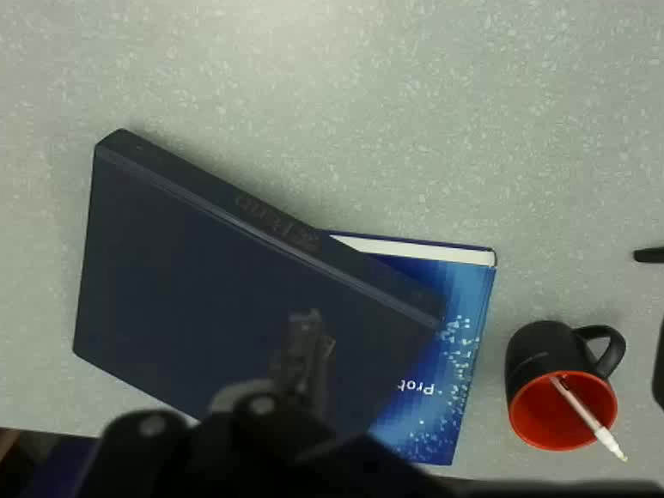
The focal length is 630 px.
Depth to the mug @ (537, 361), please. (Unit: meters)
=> Along the camera's viewing axis, the mug @ (537, 361) is 0.52 m out.
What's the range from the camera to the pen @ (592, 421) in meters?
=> From the lens, the pen @ (592, 421) is about 0.53 m away.
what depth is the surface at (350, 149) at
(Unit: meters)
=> From the lens, the surface at (350, 149) is about 0.52 m away.
